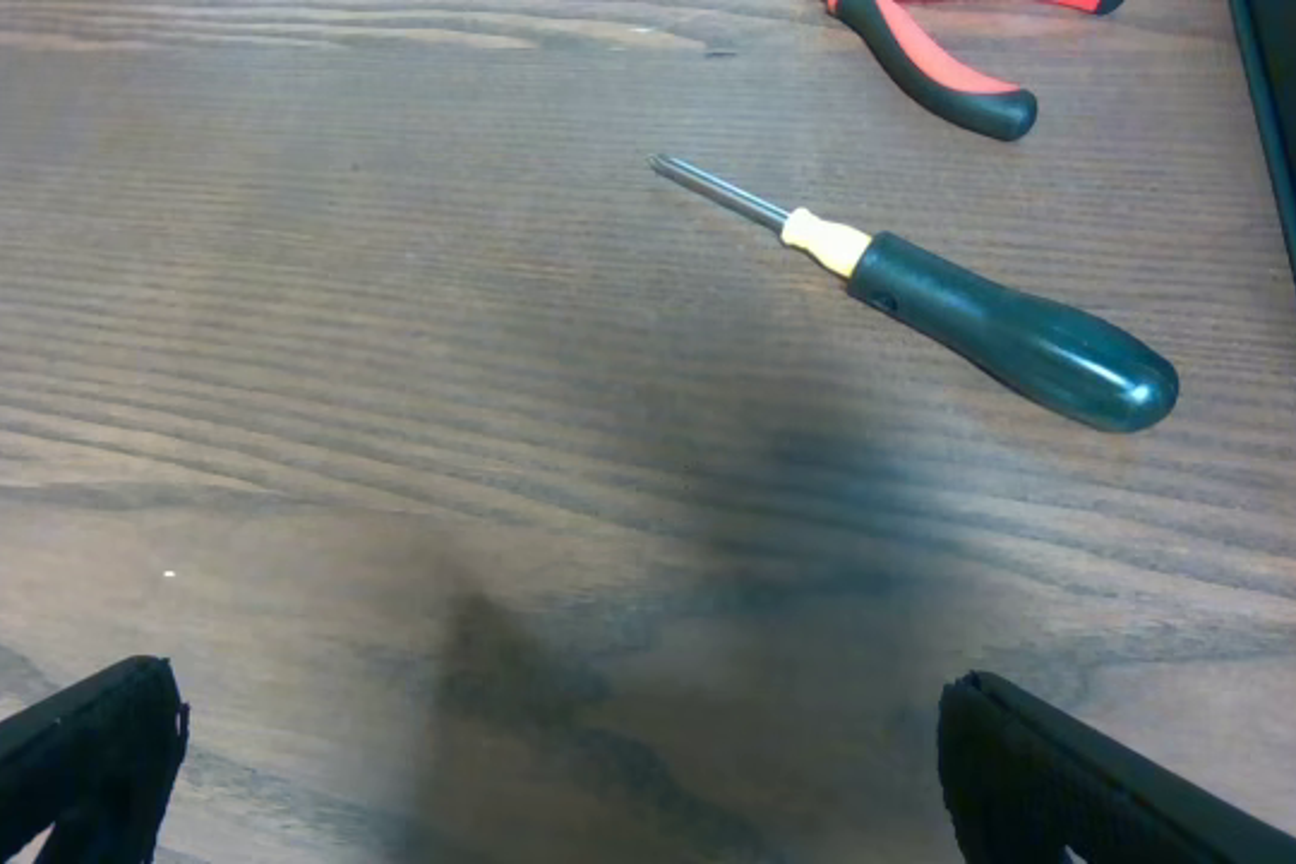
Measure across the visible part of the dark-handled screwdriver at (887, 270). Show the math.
Physical span: about 15.0 cm
Edge pixels: (660, 157), (1167, 410)
Apparent span = sqrt((1167 - 660)^2 + (410 - 157)^2) = 567 px
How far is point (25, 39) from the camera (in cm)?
32.5
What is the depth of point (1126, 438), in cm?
18.3
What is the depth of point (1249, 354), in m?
0.189
